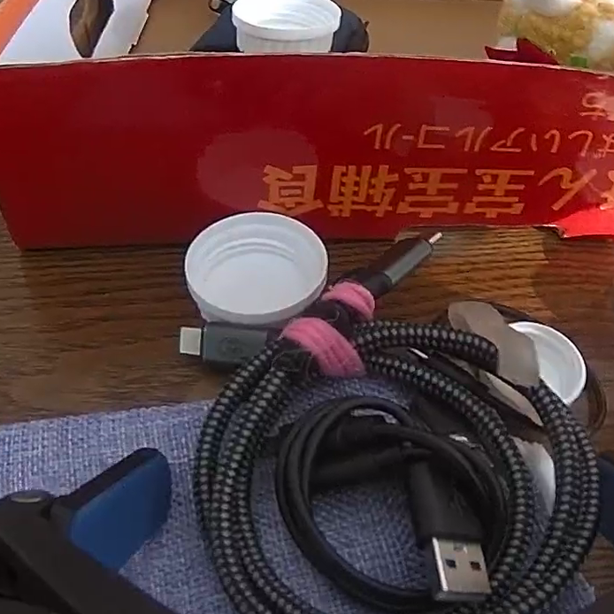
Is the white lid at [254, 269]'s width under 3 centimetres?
No.
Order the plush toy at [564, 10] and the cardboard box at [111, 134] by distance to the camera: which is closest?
The cardboard box.
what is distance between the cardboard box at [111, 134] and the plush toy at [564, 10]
Approximately 17.9 centimetres.
